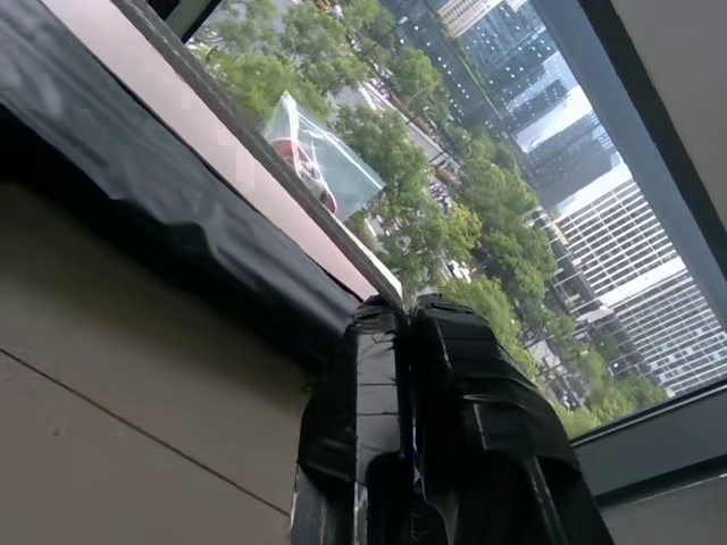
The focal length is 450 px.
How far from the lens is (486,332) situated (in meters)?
0.07

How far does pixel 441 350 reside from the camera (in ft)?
0.22

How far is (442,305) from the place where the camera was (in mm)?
82

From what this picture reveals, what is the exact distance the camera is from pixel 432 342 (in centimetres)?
7.2
